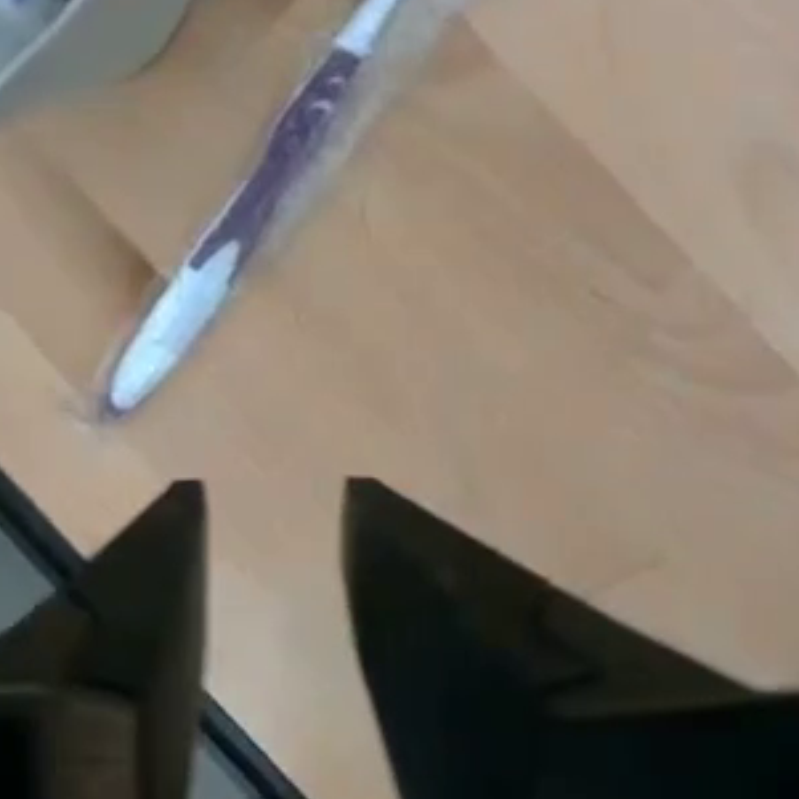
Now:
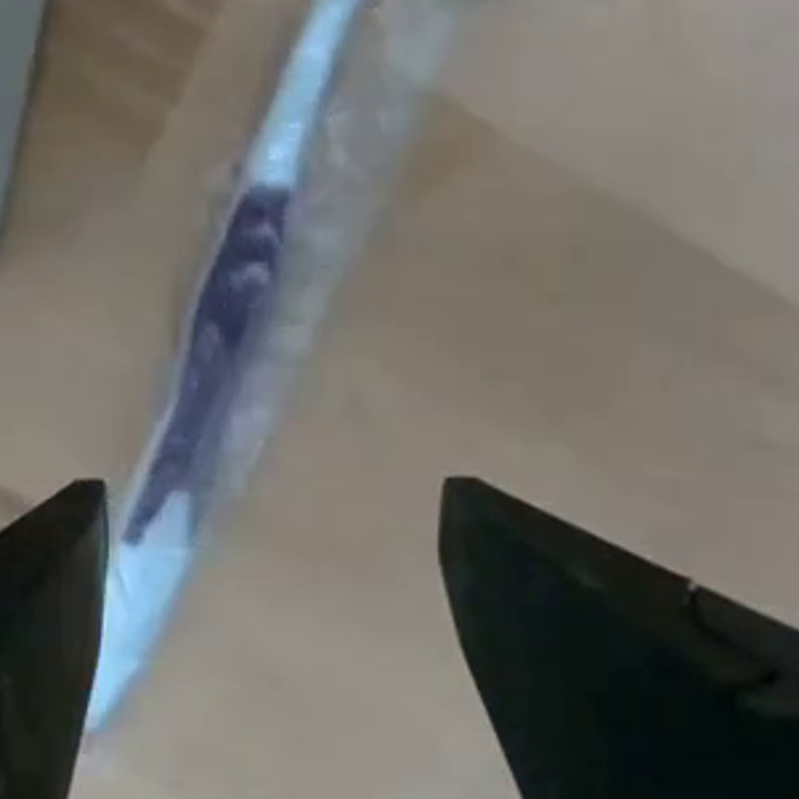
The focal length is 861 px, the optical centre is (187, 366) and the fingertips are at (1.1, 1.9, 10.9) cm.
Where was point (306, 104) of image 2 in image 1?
[387, 3]
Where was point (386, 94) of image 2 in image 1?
[432, 13]
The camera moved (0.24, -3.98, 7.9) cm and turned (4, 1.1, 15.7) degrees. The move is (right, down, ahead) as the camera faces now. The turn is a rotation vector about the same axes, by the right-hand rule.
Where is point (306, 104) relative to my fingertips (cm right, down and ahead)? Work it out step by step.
Same point in image 1: (387, 3)
Lens distortion: too large to triangulate
Depth by eye ≈ 12.0 cm
Right of the camera = (x − centre x) × depth / focal length = (306 − 187) × 12.0 / 861 = 1.7 cm
Down from the camera = (y − centre y) × depth / focal length = (104 − 366) × 12.0 / 861 = -3.7 cm
From the fingertips = (right, down, depth) − fingertips = (1.7, -3.7, 12.0) − (1.1, 1.9, 10.9) = (0.6, -5.6, 1.1) cm
Between the fingers? no
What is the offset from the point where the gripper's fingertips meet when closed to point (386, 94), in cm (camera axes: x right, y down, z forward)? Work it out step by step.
Same point in image 1: (432, 13)
Lens distortion: small
Without the rotation = (432, 13) rotated by (-4, -1.1, -15.7) degrees = (315, 33)
Shift in x = 315 − 386 = -71 px
Pixels from centre = 315 − 187 = 128 px
Depth = (focal length × move right − pixels from centre × move ahead) / shift = (861 × 0.24 − 128 × 7.9) / (-71) = (206.64 − 1011.2) / (-71) = -804.56 / (-71) = 11.3 cm
Right of the camera = (x − centre x) × depth / focal length = (386 − 187) × 11.3 / 861 = 2.6 cm
Down from the camera = (y − centre y) × depth / focal length = (94 − 366) × 11.3 / 861 = -3.6 cm
From the fingertips = (right, down, depth) − fingertips = (2.6, -3.6, 11.3) − (1.1, 1.9, 10.9) = (1.5, -5.5, 0.4) cm
Between the fingers? no
